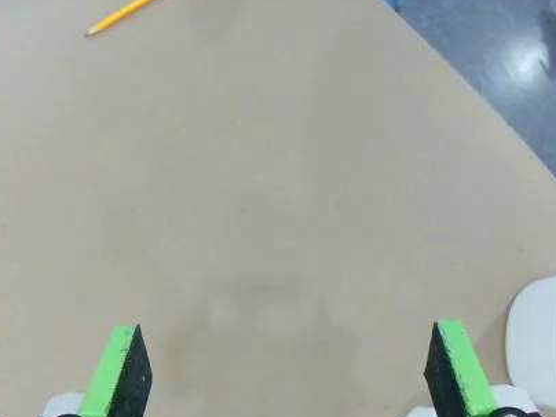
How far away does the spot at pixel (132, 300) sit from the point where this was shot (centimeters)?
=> Around 43.3 cm.
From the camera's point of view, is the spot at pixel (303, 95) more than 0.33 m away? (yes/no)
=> Yes.
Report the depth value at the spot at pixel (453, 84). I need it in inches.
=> Around 20.1 in.
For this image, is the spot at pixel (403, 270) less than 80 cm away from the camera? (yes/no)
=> Yes.
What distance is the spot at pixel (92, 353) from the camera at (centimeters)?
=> Around 41.9 cm.
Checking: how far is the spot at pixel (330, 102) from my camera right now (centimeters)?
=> Around 49.1 cm.
